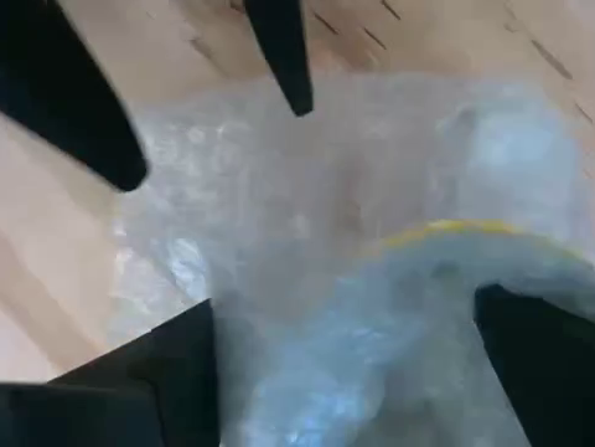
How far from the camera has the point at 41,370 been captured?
18.4cm

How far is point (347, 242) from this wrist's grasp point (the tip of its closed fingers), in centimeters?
6.0

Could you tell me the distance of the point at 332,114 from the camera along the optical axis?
169mm

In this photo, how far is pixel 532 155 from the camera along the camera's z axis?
0.162m

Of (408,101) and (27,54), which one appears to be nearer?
(27,54)

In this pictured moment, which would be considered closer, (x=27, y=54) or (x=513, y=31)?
(x=27, y=54)

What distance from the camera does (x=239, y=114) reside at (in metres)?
0.171

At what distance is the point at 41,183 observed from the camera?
0.180 metres

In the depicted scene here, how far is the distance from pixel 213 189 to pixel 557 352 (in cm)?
13.6

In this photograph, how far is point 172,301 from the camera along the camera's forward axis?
174mm

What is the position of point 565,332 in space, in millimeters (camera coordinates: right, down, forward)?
(49, 20, 70)

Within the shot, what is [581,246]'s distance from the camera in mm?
162

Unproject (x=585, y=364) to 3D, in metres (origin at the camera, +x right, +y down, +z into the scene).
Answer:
(0.049, 0.024, 0.064)

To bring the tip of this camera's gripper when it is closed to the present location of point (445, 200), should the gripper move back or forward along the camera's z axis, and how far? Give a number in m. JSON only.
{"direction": "forward", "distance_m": 0.058}

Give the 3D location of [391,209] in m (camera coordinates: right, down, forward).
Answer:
(0.040, -0.006, 0.168)

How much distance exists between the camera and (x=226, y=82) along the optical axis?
0.171 meters

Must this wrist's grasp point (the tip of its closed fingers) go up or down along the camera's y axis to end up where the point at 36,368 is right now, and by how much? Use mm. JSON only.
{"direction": "down", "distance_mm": 45}

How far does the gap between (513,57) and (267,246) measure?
0.420 feet

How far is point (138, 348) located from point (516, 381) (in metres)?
0.077

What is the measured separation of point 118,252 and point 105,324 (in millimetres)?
32

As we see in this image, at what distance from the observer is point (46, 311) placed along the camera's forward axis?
18.3 cm

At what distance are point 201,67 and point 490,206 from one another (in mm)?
134

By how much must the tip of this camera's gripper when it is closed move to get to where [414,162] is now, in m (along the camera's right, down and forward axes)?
(0.032, -0.045, 0.060)

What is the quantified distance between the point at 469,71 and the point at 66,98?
14.8cm
